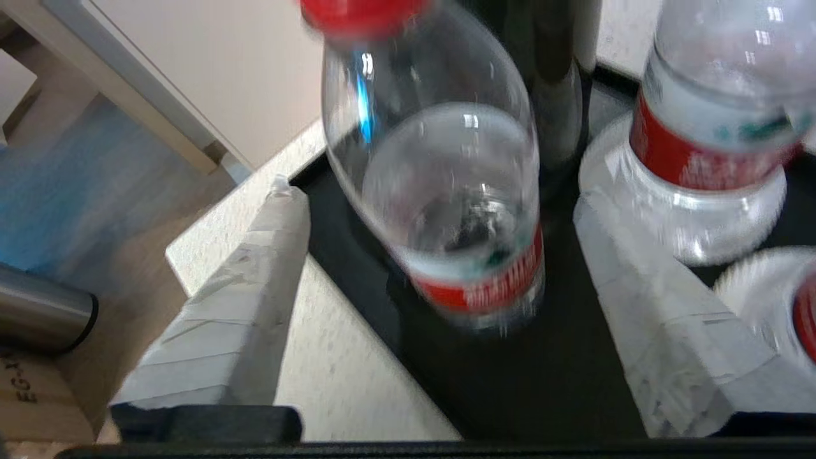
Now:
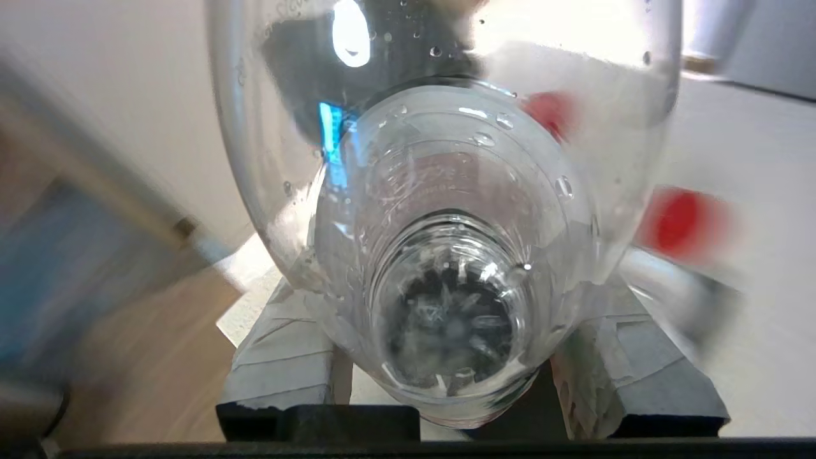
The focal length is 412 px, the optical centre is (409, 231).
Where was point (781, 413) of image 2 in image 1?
out of view
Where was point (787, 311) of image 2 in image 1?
out of view
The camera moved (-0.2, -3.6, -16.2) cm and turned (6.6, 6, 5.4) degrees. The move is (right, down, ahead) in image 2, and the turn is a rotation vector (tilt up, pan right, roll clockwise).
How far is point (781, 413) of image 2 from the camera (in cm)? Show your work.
In image 1: out of view, so can't triangulate
Estimated depth ≈ 31.6 cm
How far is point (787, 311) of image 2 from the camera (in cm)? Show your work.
In image 1: out of view, so can't triangulate
Estimated depth ≈ 35.3 cm
